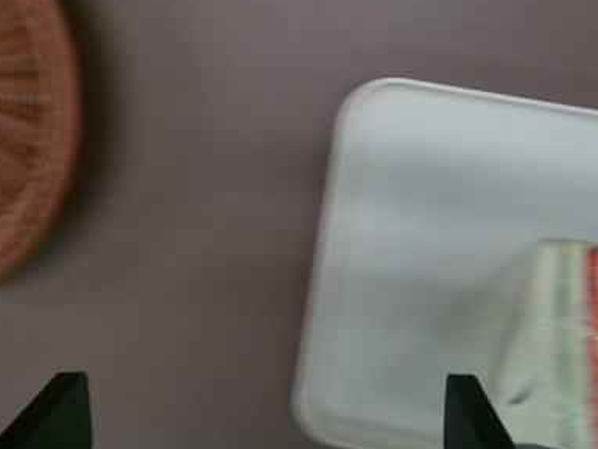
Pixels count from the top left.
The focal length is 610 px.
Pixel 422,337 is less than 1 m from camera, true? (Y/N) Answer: Y
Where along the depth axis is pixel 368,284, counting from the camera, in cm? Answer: 41.4 cm
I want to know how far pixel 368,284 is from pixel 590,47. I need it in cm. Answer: 20.5 cm
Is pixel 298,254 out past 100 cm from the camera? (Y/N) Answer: N
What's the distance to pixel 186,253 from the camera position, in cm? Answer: 43.4 cm
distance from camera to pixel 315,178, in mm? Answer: 404 mm
